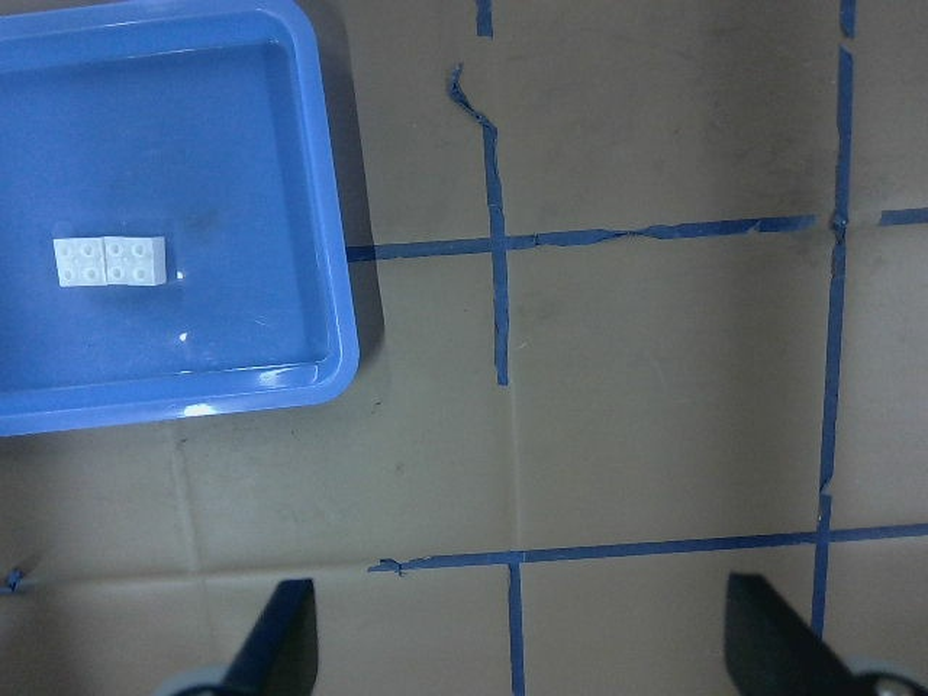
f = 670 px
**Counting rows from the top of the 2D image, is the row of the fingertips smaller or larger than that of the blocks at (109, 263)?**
The row number is larger for the fingertips.

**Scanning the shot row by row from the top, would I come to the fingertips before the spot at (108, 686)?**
Yes.

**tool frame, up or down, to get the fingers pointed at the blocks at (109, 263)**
To aim directly at the blocks at (109, 263), the end effector must shift, in its own frame, up.

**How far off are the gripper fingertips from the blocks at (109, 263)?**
The distance from the fingertips to the blocks at (109, 263) is 39.9cm.

